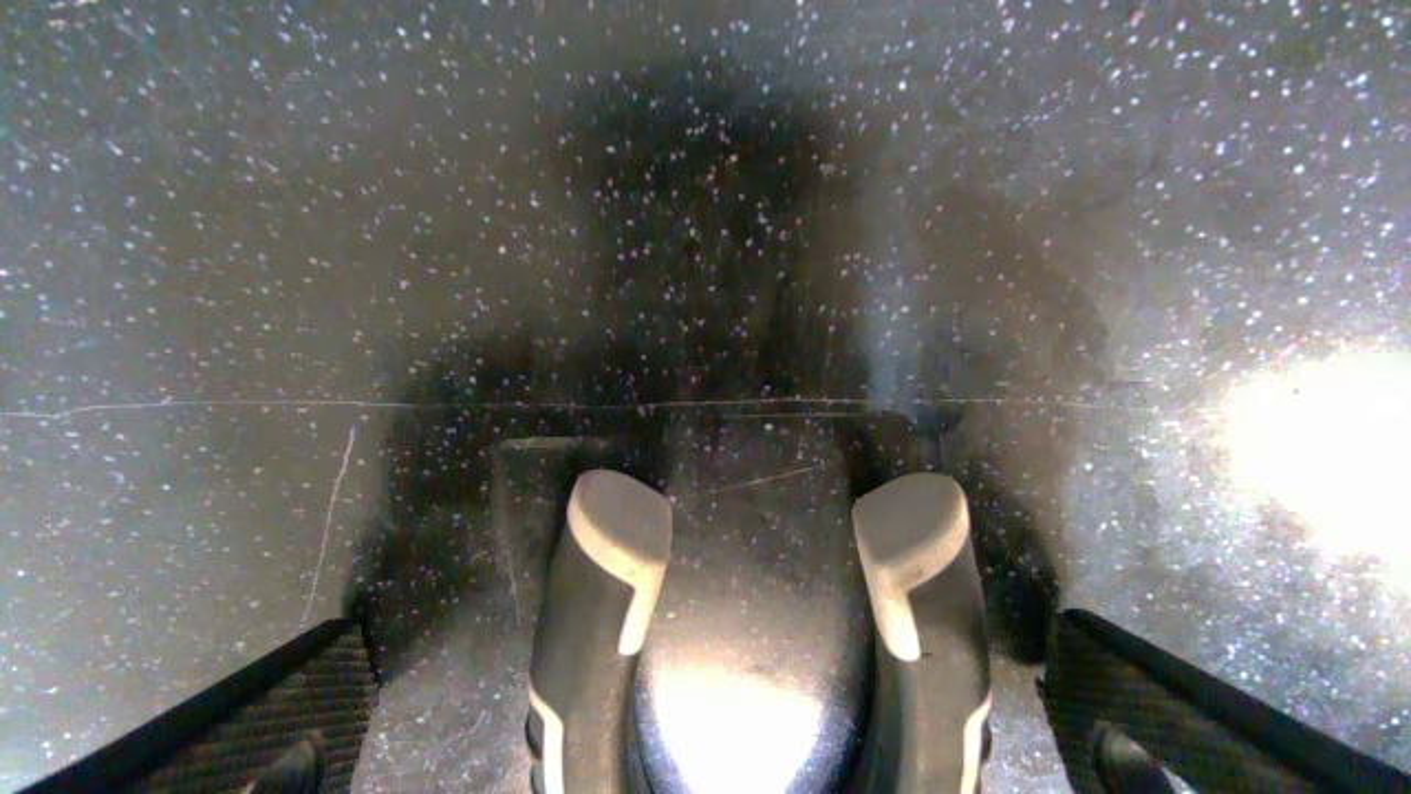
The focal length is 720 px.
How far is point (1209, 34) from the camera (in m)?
0.073
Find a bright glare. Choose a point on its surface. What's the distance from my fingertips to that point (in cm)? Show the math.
Where the fingertips would meet: pixel (691, 663), depth ≈ 9.6 cm
Bright glare: pixel (737, 724), depth ≈ 9.9 cm
Ahead = object depth - fingertip depth = 9.9 - 9.6 = 0.3 cm
Right of the fingertips ≈ 0.6 cm
Down from the fingertips ≈ 0.9 cm
Straight-line distance = sqrt(ahead^2 + right^2 + down^2) = sqrt(0.3^2 + 0.6^2 + 0.9^2) = 1.1 cm
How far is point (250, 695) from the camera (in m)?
0.073
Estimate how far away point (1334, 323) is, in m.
0.084
